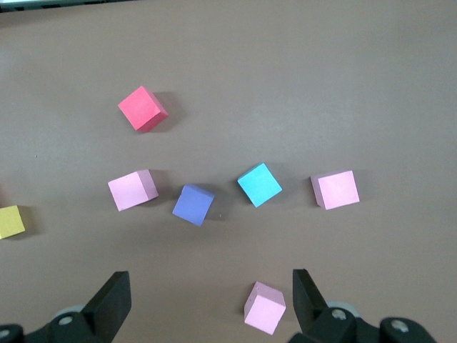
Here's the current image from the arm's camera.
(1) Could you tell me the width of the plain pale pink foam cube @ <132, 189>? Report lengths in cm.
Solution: 8.0 cm
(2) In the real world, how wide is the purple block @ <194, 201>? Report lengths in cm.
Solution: 5.7 cm
